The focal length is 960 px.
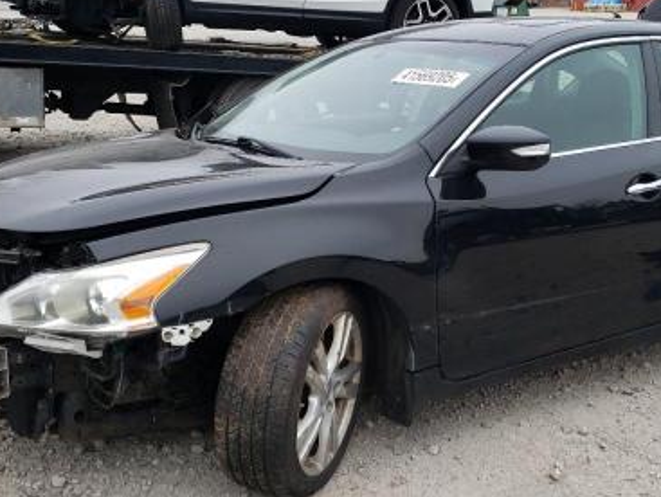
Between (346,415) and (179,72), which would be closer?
(346,415)

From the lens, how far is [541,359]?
360cm

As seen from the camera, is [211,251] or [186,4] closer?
[211,251]

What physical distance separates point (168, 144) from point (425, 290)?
3.99 ft

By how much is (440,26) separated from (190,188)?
181 cm

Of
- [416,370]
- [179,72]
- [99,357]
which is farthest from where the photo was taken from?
[179,72]

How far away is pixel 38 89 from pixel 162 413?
16.6ft

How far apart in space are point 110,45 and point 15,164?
4.61 meters

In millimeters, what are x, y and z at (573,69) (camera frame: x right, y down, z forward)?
(962, -709, 3755)

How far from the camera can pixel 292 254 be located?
115 inches

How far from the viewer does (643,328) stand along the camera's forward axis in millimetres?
3901

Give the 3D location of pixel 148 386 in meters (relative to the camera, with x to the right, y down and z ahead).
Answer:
(-0.56, 0.42, 3.01)

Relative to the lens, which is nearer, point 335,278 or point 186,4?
point 335,278

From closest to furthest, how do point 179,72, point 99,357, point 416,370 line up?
point 99,357 < point 416,370 < point 179,72

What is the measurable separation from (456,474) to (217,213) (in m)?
1.30

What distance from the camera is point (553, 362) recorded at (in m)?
3.65

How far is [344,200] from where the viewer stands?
3086 mm

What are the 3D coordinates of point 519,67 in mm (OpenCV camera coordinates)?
(710, -680, 3575)

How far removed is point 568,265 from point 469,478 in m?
0.87

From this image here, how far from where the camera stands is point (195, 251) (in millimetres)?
2813

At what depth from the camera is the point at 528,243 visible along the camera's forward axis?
343 centimetres

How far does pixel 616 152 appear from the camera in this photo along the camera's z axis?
3743 millimetres

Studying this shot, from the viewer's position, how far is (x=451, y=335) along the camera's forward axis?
3.30 m
